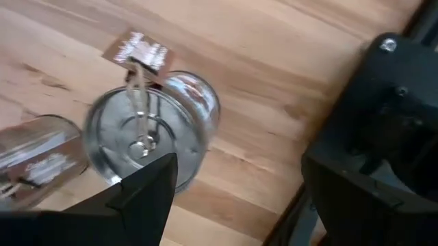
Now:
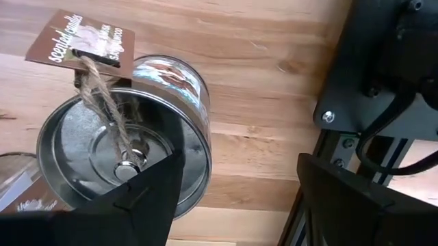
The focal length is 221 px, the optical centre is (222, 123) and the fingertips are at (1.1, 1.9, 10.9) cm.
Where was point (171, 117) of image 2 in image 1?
[182, 120]
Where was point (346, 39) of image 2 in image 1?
[342, 102]
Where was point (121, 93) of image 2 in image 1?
[152, 93]
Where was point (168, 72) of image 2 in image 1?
[192, 87]
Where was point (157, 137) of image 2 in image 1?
[168, 132]
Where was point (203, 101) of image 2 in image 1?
[212, 117]
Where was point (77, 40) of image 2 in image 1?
[136, 50]
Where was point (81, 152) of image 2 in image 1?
[113, 126]
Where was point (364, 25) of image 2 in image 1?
[356, 96]
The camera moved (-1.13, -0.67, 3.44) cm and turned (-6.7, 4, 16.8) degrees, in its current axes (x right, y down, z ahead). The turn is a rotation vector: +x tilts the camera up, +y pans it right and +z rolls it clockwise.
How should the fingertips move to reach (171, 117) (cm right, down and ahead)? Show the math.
In image 1: (182, 120)
Lens distortion: small
With the camera's turn undone = (182, 120) rotated by (6.7, -4, -16.8) degrees = (163, 108)
Shift in y = 108 - 117 = -9 px, too small to triangulate
Depth by eye ≈ 10.7 cm
Right of the camera = (x - centre x) * depth / focal length = (171 - 222) * 10.7 / 221 = -2.5 cm
Down from the camera = (y - centre y) * depth / focal length = (117 - 123) * 10.7 / 221 = -0.3 cm
Offset = (right, down, depth) - fingertips = (-2.5, -0.3, 10.7) - (1.1, 1.9, 10.9) = (-3.6, -2.2, -0.2) cm
Between the fingers? no
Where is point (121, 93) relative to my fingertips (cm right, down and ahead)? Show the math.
In image 1: (152, 93)
Lens distortion: small
With the camera's turn undone = (152, 93) rotated by (6.7, -4, -16.8) degrees = (124, 90)
Shift in x = 124 - 121 = 3 px, too small to triangulate
Depth by eye ≈ 9.8 cm
Right of the camera = (x - centre x) * depth / focal length = (121 - 222) * 9.8 / 221 = -4.5 cm
Down from the camera = (y - centre y) * depth / focal length = (93 - 123) * 9.8 / 221 = -1.3 cm
Offset = (right, down, depth) - fingertips = (-4.5, -1.3, 9.8) - (1.1, 1.9, 10.9) = (-5.6, -3.2, -1.1) cm
Between the fingers? no
